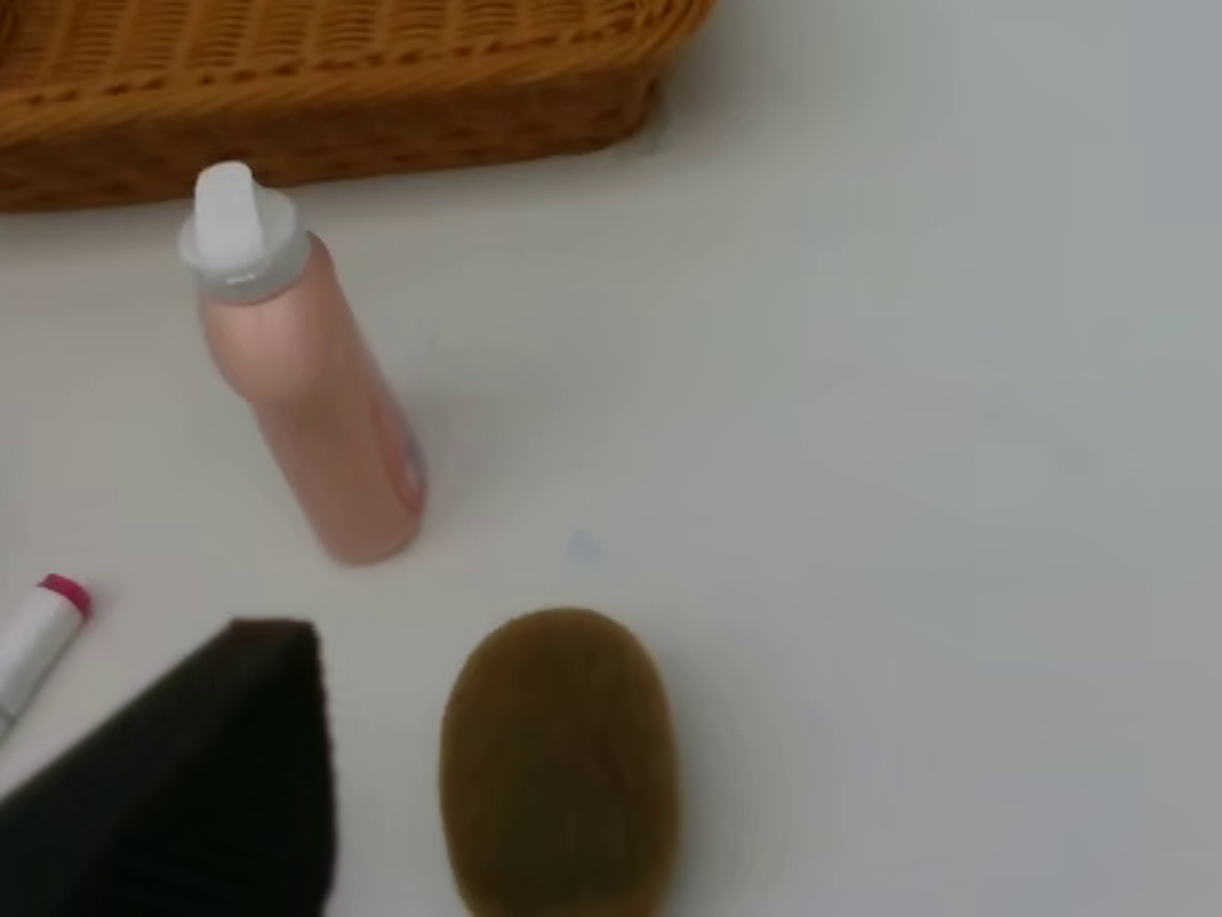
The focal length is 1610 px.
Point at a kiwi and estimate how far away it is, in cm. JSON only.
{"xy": [558, 757], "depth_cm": 36.6}
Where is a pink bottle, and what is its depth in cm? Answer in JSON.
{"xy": [309, 395], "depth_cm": 38.8}
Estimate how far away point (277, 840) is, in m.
0.11
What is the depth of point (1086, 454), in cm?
44.7
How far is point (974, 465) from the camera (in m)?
0.45
